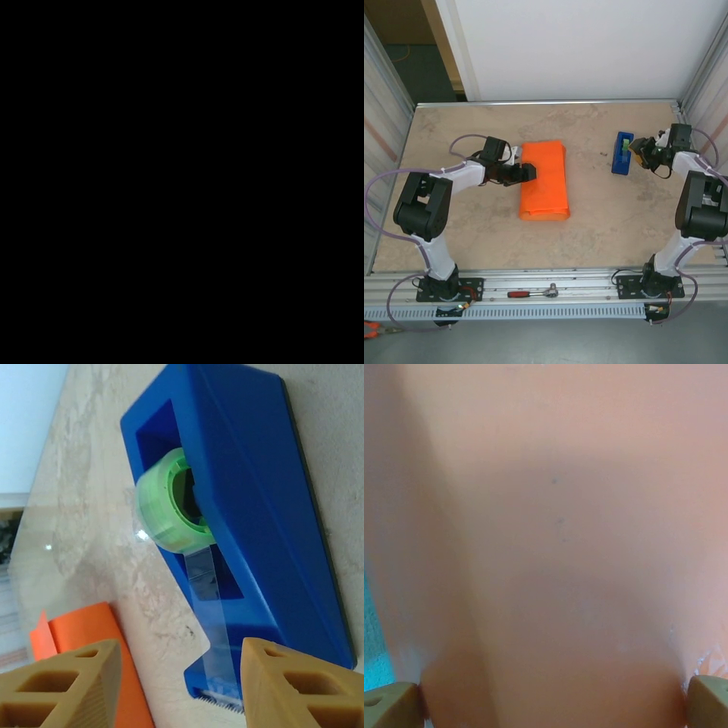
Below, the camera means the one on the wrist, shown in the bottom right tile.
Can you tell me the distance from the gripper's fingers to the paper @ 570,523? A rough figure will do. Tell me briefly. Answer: Approximately 2 in.
